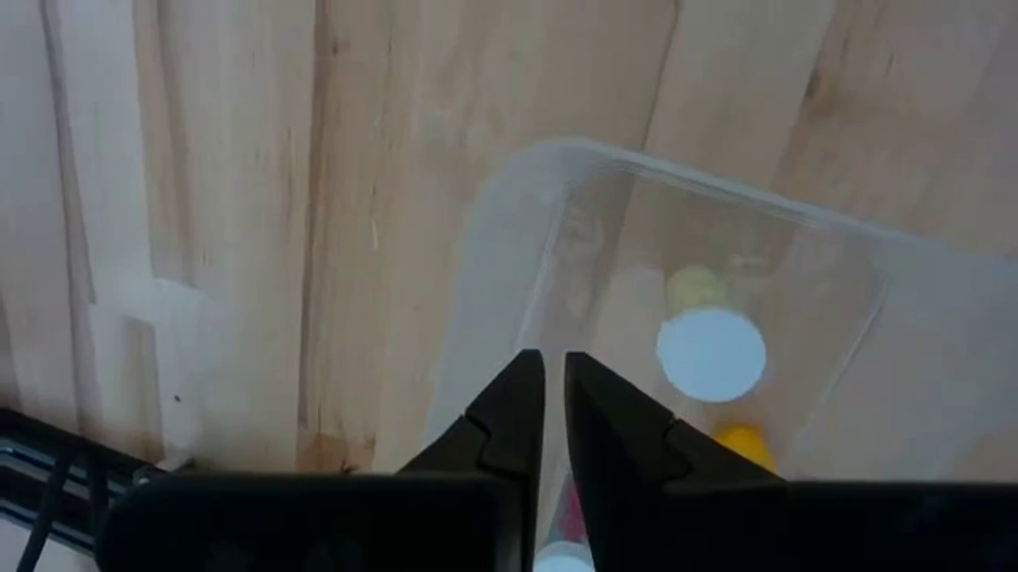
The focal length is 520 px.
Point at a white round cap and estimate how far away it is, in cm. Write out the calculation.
Position in the image: (711, 350)
Endpoints: (657, 354), (765, 354)
Span in the image = 765 - 657 = 108 px
Real span: about 2.8 cm
Distance = focal length * real span / span in the image = 520 * 2.8 / 108 = 13.5 cm
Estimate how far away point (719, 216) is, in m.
0.192
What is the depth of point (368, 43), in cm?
20.6
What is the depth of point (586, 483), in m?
0.088
